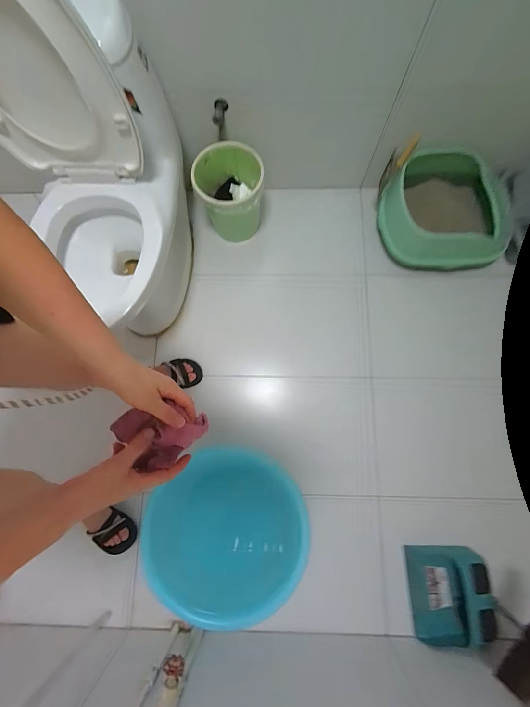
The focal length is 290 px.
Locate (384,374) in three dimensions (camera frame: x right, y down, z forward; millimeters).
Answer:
(432, 77, 1055)

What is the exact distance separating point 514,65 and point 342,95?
40.8 centimetres

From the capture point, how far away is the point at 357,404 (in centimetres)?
109.6

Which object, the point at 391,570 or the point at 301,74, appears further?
the point at 391,570

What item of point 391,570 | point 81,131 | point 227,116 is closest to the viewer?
point 81,131

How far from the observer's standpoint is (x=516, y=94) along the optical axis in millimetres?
783

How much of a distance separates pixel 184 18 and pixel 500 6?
0.63 m

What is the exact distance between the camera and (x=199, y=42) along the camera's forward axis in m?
0.60

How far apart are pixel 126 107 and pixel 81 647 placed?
4.675ft

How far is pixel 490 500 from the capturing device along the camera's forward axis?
931 mm

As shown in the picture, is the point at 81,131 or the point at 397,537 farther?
the point at 397,537

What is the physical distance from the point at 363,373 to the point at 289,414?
32.3cm

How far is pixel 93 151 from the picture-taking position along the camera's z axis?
0.70 metres

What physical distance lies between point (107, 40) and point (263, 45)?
38.8 cm

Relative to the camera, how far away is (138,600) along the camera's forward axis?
1.00m

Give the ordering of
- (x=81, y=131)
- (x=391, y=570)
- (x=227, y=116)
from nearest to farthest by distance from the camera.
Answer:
(x=81, y=131) < (x=227, y=116) < (x=391, y=570)

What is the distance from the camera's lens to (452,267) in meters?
1.04

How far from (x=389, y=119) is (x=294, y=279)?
55.5cm

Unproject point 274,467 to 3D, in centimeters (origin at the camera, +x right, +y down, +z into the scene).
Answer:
(3.1, 35.4, 90.9)

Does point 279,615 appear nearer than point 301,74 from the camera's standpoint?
No

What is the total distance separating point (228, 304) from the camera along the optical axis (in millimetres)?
1157

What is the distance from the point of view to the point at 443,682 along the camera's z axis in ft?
2.40

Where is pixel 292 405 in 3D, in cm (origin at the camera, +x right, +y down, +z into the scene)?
(10.7, 20.3, 113.3)
